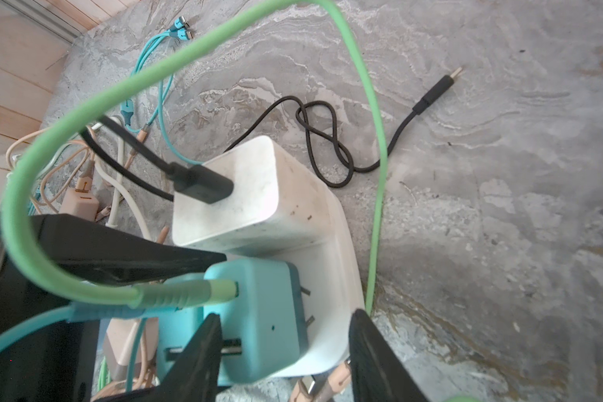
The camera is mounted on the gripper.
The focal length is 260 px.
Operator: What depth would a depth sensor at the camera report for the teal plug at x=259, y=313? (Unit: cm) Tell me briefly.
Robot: The camera is 9.3 centimetres from the teal plug at x=259, y=313.
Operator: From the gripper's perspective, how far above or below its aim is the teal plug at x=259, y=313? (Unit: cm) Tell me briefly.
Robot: It's 0.5 centimetres up.
